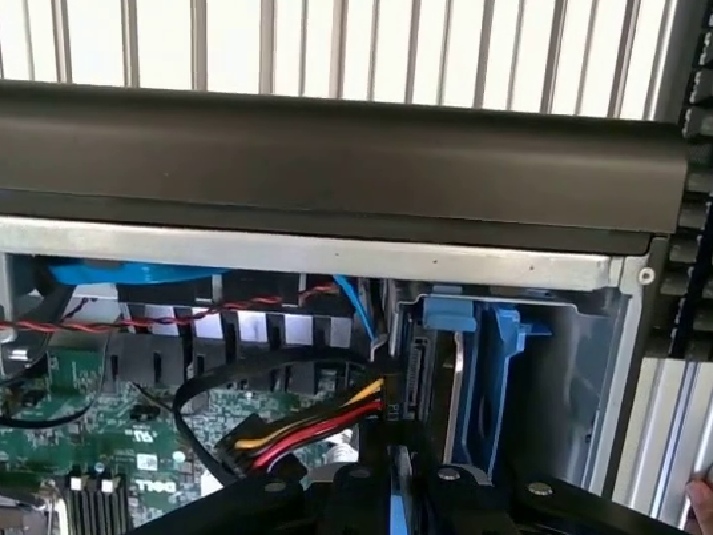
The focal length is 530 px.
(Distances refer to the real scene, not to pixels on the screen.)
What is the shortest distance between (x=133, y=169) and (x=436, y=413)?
0.125 meters

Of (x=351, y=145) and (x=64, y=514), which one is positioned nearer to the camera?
(x=351, y=145)

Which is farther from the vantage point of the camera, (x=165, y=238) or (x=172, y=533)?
(x=165, y=238)

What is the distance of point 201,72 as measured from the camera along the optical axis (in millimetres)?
312

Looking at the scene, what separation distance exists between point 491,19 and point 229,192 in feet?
0.749

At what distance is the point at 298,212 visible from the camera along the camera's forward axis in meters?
0.150

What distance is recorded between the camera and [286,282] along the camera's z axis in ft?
0.717

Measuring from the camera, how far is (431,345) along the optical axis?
0.177 meters

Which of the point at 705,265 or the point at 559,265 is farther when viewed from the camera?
the point at 705,265

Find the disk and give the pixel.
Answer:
(405, 530)

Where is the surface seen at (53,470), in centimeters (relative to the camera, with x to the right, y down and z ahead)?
(-20.4, 13.7, 34.3)

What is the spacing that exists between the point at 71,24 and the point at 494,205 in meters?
0.285

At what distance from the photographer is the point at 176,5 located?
30.3 centimetres

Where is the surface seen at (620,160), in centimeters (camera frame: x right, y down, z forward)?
(7.3, -3.0, 14.6)

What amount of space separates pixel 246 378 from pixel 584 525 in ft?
0.587

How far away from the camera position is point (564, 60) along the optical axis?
309 millimetres

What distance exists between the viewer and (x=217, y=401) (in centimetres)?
33.1

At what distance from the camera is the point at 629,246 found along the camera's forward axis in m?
0.150
